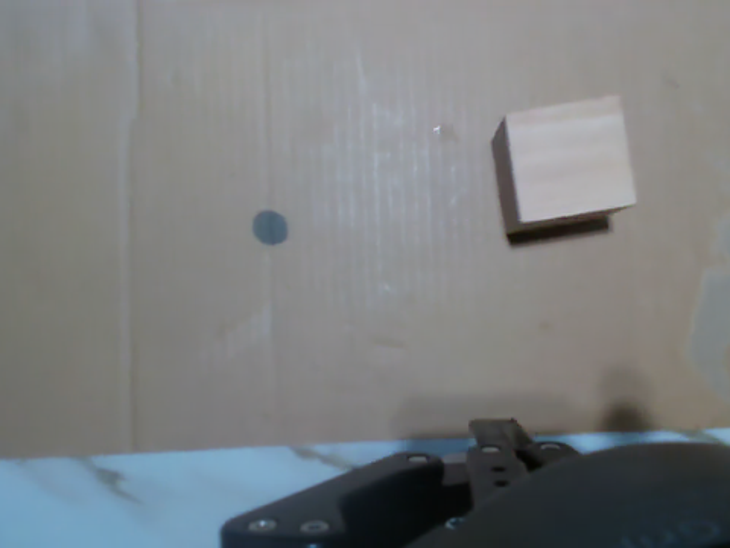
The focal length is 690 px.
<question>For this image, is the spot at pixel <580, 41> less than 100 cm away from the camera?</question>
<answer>Yep</answer>
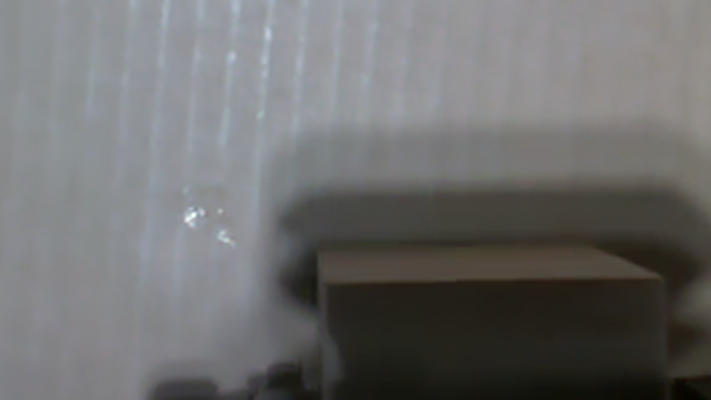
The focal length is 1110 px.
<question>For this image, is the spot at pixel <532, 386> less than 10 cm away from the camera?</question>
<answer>Nope</answer>
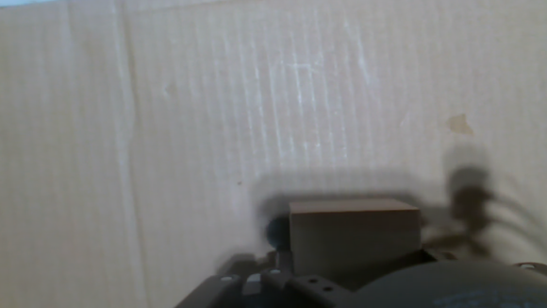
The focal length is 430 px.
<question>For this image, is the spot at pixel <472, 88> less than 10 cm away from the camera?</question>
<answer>Nope</answer>
